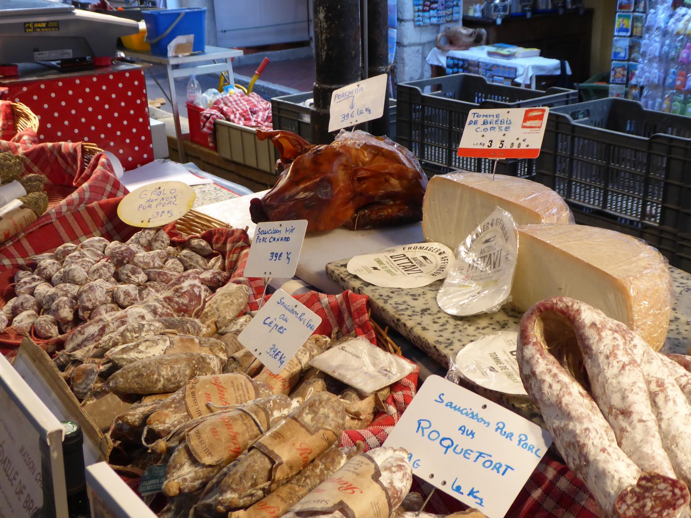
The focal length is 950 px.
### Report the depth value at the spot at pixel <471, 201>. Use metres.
1.454

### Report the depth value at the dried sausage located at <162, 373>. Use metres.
1.232

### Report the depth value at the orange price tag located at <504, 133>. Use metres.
1.476

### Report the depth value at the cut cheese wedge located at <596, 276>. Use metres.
1.203

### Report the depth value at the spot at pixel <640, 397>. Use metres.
1.006

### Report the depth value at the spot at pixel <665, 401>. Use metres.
1.010

